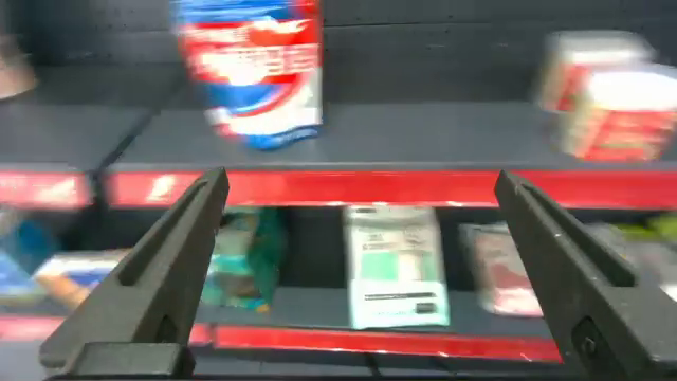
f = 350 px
1. Tell me the distance between pixel (639, 118) and the pouch @ (252, 69).
My estimate is 37.2 cm.
2. how far away is pixel (639, 118) from the camera in this shot
Around 31.9 cm.
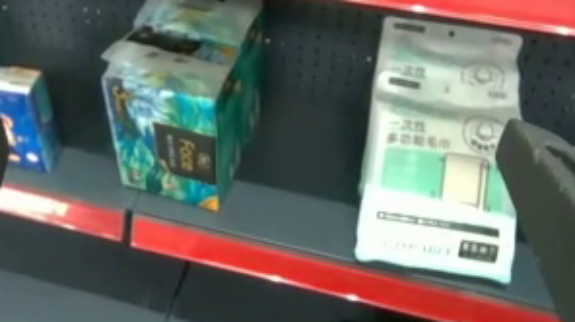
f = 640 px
3. Tell me the distance between the teal box @ (185, 90) and the white pack @ (439, 148).
My estimate is 30.5 cm.
4. how far away is the white pack @ (439, 148) from the camera in this shot
Around 75.8 cm.
